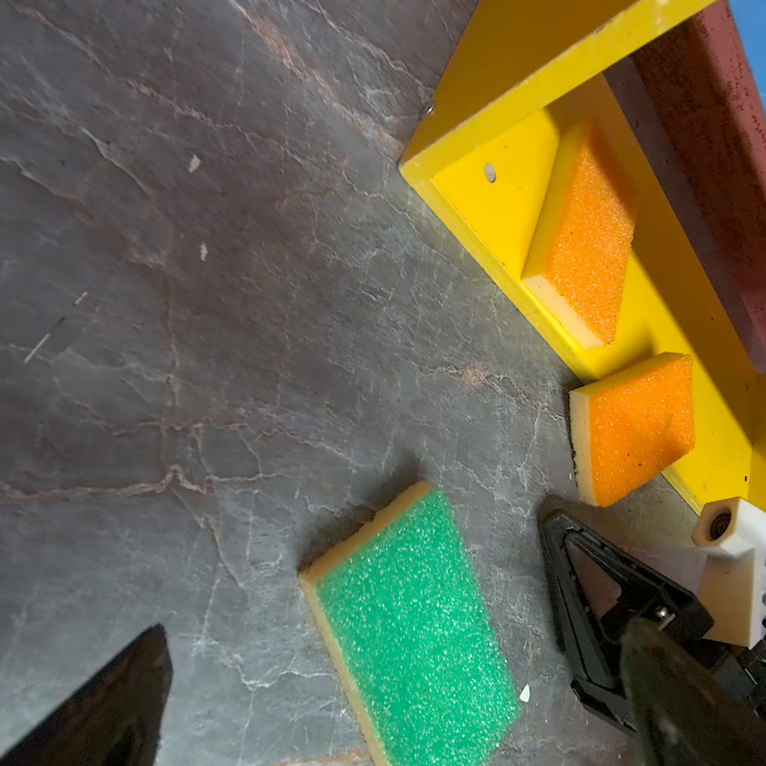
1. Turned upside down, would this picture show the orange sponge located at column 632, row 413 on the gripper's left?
yes
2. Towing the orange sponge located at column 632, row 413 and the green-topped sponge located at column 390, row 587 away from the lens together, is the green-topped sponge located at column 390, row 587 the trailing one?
yes
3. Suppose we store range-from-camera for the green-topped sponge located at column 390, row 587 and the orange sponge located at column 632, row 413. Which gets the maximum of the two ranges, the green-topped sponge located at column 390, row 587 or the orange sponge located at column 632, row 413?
the orange sponge
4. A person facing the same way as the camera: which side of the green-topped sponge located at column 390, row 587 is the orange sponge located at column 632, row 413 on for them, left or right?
right
